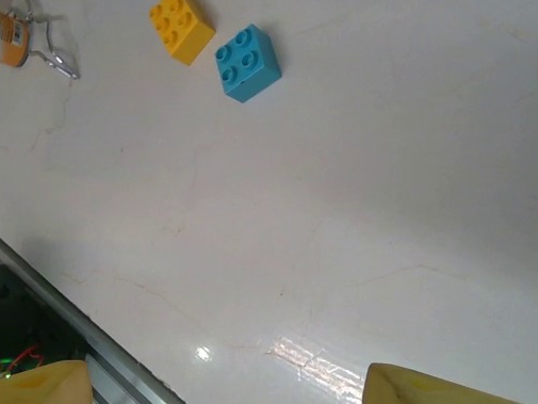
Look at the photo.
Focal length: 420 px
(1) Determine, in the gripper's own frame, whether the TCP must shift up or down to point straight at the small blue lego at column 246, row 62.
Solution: Up
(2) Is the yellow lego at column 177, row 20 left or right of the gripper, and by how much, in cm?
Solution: 3.5cm to the left
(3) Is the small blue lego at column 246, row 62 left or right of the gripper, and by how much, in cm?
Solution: 1.2cm to the right
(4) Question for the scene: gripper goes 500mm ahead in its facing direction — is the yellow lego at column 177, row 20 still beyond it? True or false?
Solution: False
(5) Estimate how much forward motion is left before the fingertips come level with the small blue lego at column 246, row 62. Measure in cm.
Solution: 20.1cm
